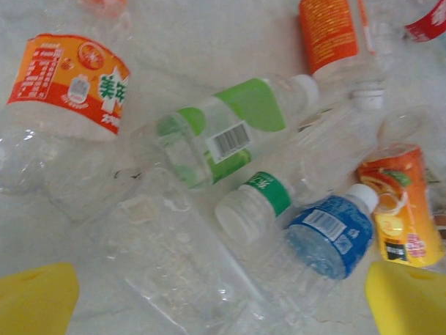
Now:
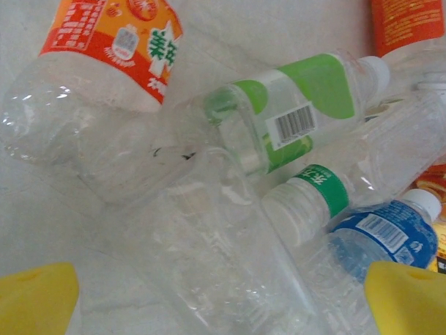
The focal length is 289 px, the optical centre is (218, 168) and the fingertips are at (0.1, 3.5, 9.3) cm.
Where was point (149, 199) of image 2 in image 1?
[106, 213]
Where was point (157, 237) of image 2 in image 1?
[114, 243]
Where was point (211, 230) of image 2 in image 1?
[157, 233]
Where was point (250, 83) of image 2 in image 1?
[190, 110]
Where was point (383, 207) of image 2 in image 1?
[324, 202]
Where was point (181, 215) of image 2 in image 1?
[132, 223]
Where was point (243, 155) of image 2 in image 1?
[189, 170]
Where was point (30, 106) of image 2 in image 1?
[2, 148]
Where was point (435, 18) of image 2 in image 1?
[349, 40]
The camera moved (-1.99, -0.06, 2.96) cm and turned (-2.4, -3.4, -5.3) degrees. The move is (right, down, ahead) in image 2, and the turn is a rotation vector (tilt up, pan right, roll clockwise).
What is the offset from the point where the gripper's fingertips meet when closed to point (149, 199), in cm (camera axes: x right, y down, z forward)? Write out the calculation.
Match in image 1: (106, 213)
Lens distortion: small
Corrected for the turn = (106, 213) rotated by (2.4, 3.4, 5.3) degrees = (123, 190)
Shift in x = 123 - 149 = -26 px
Pixels from centre = 123 - 218 = -95 px
Depth = (focal length * move right - pixels from centre * move ahead) / shift = (289 * (-1.99) - (-95) * 2.96) / (-26) = (-575.11 - (-281.2)) / (-26) = -293.91 / (-26) = 11.3 cm
Right of the camera = (x - centre x) * depth / focal length = (149 - 218) * 11.3 / 289 = -2.7 cm
Down from the camera = (y - centre y) * depth / focal length = (199 - 168) * 11.3 / 289 = 1.2 cm
From the fingertips = (right, down, depth) - fingertips = (-2.7, 1.2, 11.3) - (0.1, 3.5, 9.3) = (-2.8, -2.3, 2.0) cm
Would closing now pinch that exact spot? no
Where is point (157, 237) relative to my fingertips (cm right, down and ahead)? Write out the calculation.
Match in image 1: (114, 243)
Lens distortion: small
Corrected for the turn = (114, 243) rotated by (2.4, 3.4, 5.3) degrees = (128, 220)
Shift in x = 128 - 157 = -29 px
Pixels from centre = 128 - 218 = -90 px
Depth = (focal length * move right - pixels from centre * move ahead) / shift = (289 * (-1.99) - (-90) * 2.96) / (-29) = (-575.11 - (-266.4)) / (-29) = -308.71 / (-29) = 10.6 cm
Right of the camera = (x - centre x) * depth / focal length = (157 - 218) * 10.6 / 289 = -2.2 cm
Down from the camera = (y - centre y) * depth / focal length = (237 - 168) * 10.6 / 289 = 2.5 cm
From the fingertips = (right, down, depth) - fingertips = (-2.2, 2.5, 10.6) - (0.1, 3.5, 9.3) = (-2.3, -1.0, 1.3) cm
Would closing now pinch that exact spot? no
